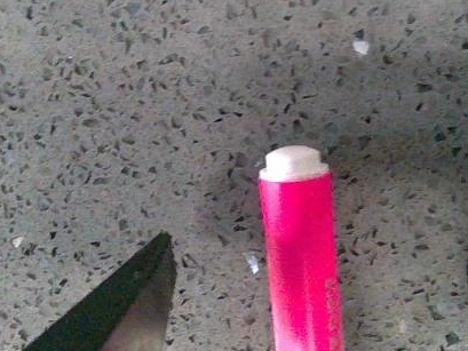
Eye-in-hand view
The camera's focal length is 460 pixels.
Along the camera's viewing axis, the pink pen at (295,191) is 9 centimetres out.
